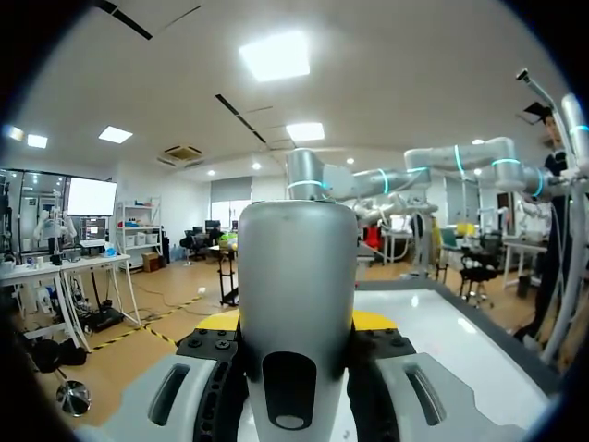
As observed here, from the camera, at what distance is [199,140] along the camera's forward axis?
3149mm

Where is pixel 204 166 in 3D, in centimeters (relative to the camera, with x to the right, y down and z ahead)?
(-227.6, -138.4, 447.8)

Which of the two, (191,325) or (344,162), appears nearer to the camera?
(191,325)

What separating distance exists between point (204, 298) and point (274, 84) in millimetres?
2905

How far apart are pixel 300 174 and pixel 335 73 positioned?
194.8 cm

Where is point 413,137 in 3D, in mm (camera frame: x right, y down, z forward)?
(2267, -1633, 3003)

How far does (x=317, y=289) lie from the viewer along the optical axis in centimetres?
6.7

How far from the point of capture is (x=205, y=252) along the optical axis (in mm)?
5172

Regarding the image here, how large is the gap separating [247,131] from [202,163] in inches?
74.87

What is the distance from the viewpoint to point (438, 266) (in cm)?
200.1

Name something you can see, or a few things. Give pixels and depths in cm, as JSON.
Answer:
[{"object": "probe", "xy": [297, 277], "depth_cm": 6.7}]

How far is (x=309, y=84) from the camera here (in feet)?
6.294

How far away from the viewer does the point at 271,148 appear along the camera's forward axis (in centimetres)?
401.2

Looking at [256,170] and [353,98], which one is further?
[256,170]

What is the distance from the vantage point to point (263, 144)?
148.73 inches

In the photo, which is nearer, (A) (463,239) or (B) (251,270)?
(B) (251,270)

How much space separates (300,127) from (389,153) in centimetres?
217.1

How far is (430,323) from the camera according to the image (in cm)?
35.3
